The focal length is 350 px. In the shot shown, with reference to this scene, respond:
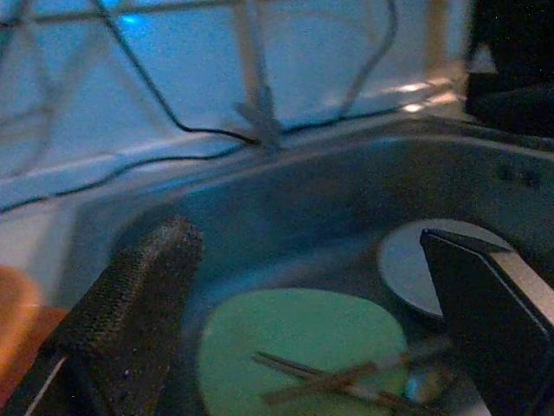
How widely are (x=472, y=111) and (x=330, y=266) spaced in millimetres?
317

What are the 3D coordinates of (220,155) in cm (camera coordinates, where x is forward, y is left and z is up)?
(51.0, 8.0, 7.7)

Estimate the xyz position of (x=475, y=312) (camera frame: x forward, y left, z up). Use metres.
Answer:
(0.076, -0.044, -0.023)

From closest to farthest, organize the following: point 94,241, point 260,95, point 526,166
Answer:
point 94,241, point 526,166, point 260,95

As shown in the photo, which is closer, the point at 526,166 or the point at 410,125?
the point at 526,166

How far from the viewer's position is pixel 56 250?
32.9cm

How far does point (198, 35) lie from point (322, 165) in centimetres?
23.5

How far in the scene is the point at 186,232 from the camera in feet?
0.308

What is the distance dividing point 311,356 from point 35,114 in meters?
0.425

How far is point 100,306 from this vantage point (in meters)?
0.065

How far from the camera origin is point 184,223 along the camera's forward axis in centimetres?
9.8

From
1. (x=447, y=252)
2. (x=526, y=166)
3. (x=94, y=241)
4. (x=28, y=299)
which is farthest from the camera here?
(x=526, y=166)

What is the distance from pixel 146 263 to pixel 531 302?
0.075 m

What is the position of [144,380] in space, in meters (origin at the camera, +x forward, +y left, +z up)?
(0.069, 0.026, -0.034)

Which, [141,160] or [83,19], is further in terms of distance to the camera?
[141,160]

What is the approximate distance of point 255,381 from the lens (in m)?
0.368

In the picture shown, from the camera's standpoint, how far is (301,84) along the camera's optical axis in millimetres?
548

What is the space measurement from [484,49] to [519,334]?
54.3cm

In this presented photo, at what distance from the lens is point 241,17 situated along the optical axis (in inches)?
18.08

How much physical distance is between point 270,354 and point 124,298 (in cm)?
36.0

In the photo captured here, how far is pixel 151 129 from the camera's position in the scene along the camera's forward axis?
0.478m

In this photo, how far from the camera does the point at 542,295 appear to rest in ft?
0.208

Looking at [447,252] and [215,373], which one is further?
[215,373]
